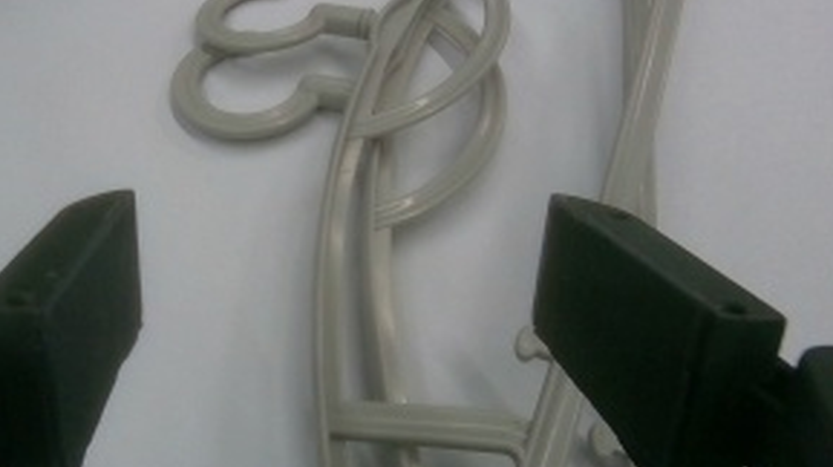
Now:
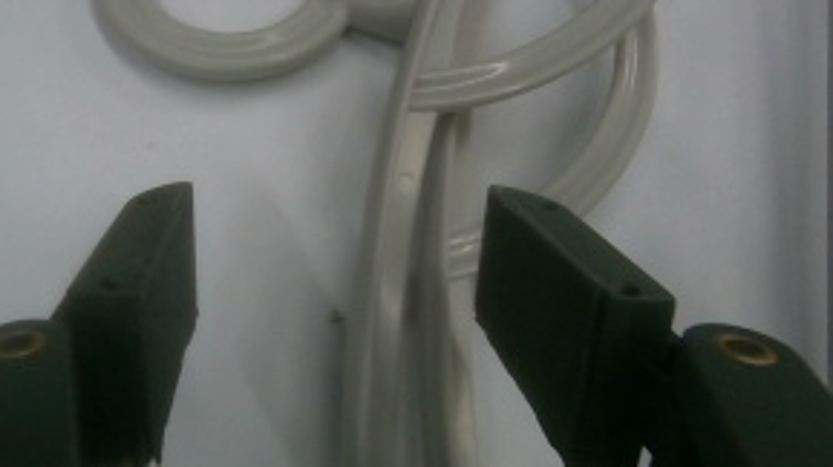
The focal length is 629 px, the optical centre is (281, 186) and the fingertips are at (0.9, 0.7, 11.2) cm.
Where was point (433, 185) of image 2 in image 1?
[364, 179]
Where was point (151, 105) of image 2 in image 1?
[204, 157]
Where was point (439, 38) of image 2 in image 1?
[364, 102]
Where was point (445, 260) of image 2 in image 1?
[371, 220]
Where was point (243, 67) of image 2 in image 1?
[257, 130]
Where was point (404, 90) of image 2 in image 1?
[343, 129]
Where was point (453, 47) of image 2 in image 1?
[374, 106]
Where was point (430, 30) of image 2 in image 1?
[358, 97]
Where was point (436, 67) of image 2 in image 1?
[363, 116]
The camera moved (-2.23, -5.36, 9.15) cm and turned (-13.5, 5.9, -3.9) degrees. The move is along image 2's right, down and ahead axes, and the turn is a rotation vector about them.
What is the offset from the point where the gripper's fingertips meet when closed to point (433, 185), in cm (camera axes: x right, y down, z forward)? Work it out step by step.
Match in image 1: (364, 179)
Lens distortion: small
With the camera's turn undone = (364, 179) rotated by (13.5, -5.9, 3.9) degrees = (305, 32)
Disparity in y = 32 - 185 = -153 px
Pixels from centre = 32 - 186 = -154 px
Depth = (focal length * move down - pixels from centre * move ahead) / disparity = (629 * (-5.36) - (-154) * 9.15) / (-153) = (-3371.44 - (-1409.1)) / (-153) = -1962.34 / (-153) = 12.8 cm
Right of the camera = (x - centre x) * depth / focal length = (433 - 281) * 12.8 / 629 = 3.1 cm
Down from the camera = (y - centre y) * depth / focal length = (185 - 186) * 12.8 / 629 = 0.0 cm
Offset = (right, down, depth) - fingertips = (3.1, 0.0, 12.8) - (0.9, 0.7, 11.2) = (2.2, -0.7, 1.6) cm
Would closing now pinch that exact spot? no
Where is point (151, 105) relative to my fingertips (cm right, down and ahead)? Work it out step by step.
Match in image 1: (204, 157)
Lens distortion: small
With the camera's turn undone = (204, 157) rotated by (13.5, -5.9, 3.9) degrees = (140, -6)
Disparity in y = -6 - 105 = -111 px
Pixels from centre = -6 - 186 = -192 px
Depth = (focal length * move down - pixels from centre * move ahead) / disparity = (629 * (-5.36) - (-192) * 9.15) / (-111) = (-3371.44 - (-1756.8)) / (-111) = -1614.64 / (-111) = 14.5 cm
Right of the camera = (x - centre x) * depth / focal length = (151 - 281) * 14.5 / 629 = -3.0 cm
Down from the camera = (y - centre y) * depth / focal length = (105 - 186) * 14.5 / 629 = -1.9 cm
Offset = (right, down, depth) - fingertips = (-3.0, -1.9, 14.5) - (0.9, 0.7, 11.2) = (-3.9, -2.6, 3.3) cm
Would closing now pinch that exact spot? no
